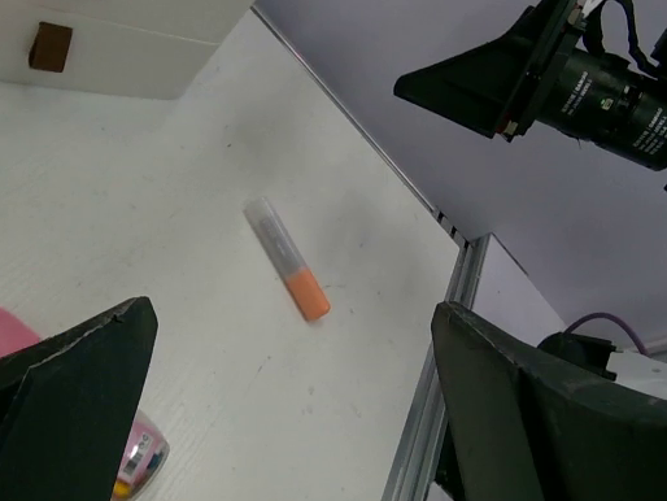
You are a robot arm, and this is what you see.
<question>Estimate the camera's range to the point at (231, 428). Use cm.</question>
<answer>36.3 centimetres.</answer>
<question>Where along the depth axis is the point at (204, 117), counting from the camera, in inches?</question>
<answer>Close to 18.5 inches.</answer>
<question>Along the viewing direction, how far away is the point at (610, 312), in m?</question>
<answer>It's about 0.773 metres away.</answer>
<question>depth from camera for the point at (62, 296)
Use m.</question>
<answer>0.319 metres from the camera.</answer>
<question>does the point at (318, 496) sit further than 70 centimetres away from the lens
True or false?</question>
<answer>false</answer>
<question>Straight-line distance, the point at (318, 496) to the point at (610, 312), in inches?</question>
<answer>I get 22.8 inches.</answer>
